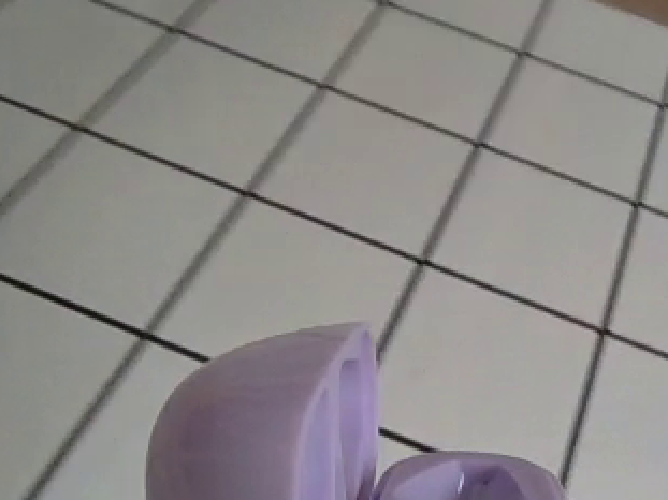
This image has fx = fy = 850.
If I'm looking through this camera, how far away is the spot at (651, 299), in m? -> 0.437 metres
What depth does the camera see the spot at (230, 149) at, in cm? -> 48.1 centimetres
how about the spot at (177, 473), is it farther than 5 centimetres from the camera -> Yep
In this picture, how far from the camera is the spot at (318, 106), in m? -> 0.510 metres
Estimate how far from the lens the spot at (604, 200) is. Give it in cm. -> 48.1 centimetres
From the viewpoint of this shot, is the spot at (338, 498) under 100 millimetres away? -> Yep
